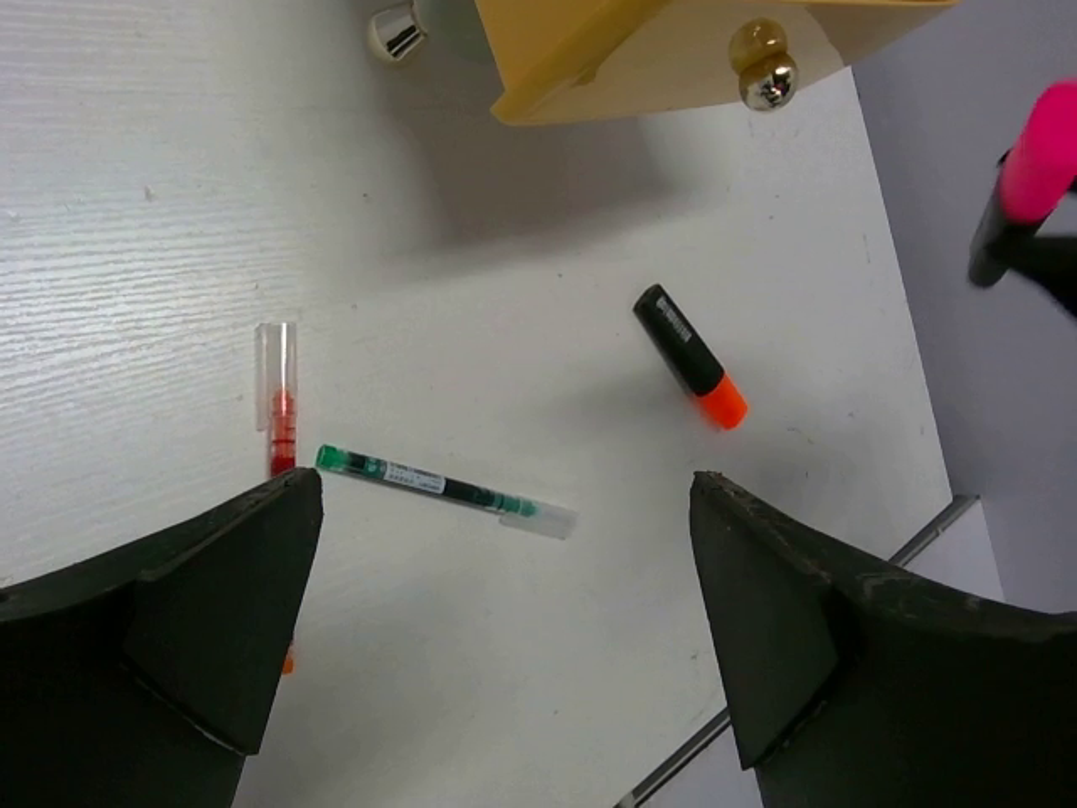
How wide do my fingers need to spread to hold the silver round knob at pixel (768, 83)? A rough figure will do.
Around 2 cm across.
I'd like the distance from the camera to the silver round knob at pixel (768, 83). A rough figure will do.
Roughly 26 cm from the viewpoint.
